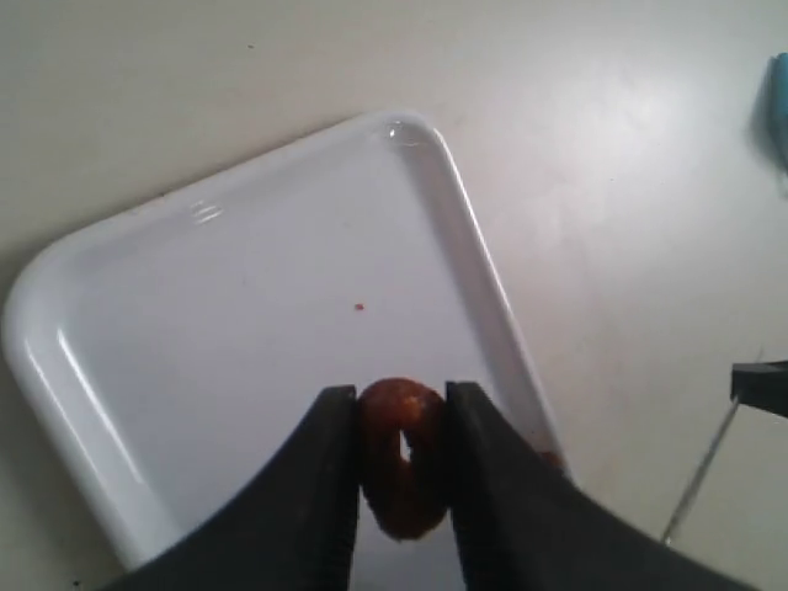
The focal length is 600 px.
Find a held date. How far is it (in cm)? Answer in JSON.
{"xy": [402, 458], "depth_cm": 10.9}
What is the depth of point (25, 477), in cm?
19.0
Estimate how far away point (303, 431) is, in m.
0.097
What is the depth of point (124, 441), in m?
0.205
